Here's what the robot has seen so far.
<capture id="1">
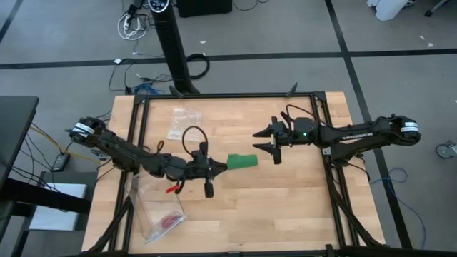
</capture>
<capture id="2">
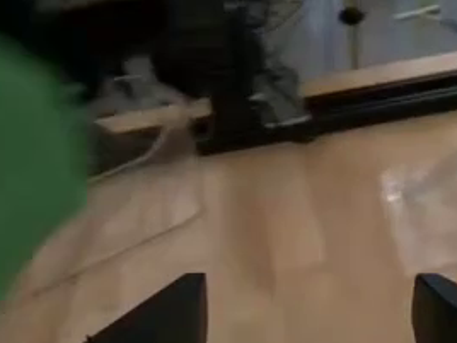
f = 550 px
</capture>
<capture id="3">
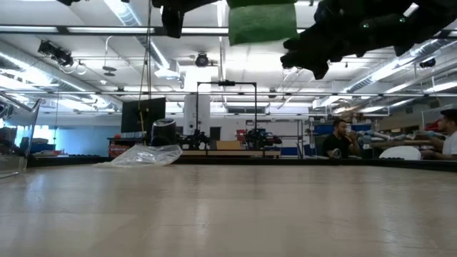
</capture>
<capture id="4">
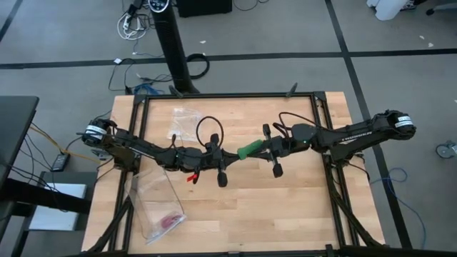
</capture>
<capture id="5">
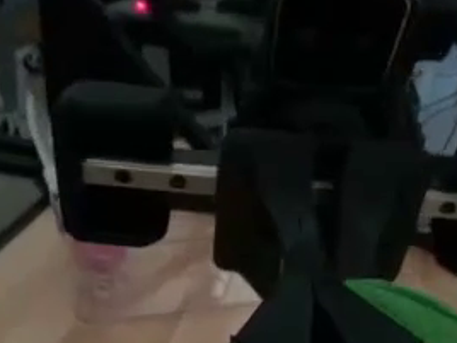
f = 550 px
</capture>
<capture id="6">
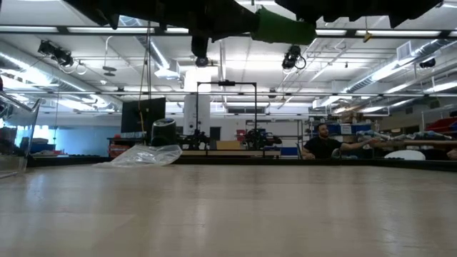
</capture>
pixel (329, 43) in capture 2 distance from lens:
313.8cm
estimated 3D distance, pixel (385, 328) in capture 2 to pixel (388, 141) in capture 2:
27.3cm
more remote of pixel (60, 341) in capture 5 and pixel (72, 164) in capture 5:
pixel (60, 341) in capture 5
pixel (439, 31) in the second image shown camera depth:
338.8cm
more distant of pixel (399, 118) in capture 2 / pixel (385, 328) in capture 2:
pixel (399, 118) in capture 2
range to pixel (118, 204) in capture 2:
58.2cm
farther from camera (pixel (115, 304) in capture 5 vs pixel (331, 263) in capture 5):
pixel (115, 304) in capture 5
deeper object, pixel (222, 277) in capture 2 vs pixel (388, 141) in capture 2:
pixel (388, 141) in capture 2
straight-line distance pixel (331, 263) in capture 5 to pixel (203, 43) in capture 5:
91.2cm
